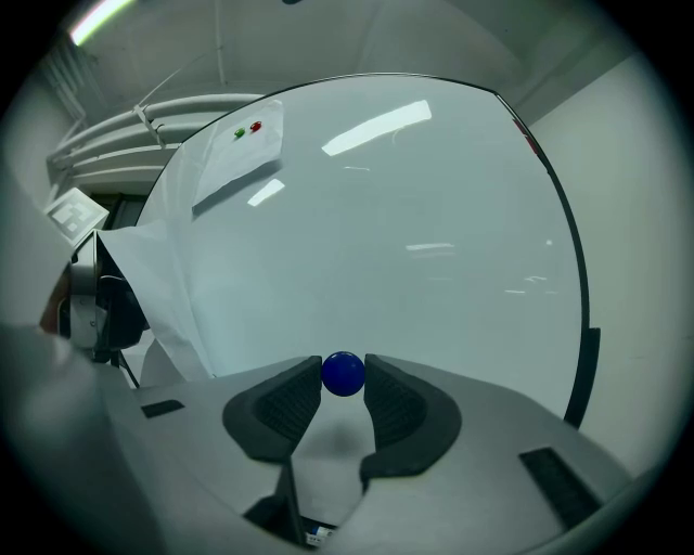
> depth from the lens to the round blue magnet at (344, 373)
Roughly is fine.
The depth is 10 cm.
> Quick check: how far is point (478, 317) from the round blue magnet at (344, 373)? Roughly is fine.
Roughly 13 cm in a straight line.
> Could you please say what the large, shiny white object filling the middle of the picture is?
A whiteboard
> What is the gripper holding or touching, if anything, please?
A round blue ball
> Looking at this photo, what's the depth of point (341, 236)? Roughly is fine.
16 cm.
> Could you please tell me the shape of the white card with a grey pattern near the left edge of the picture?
Square
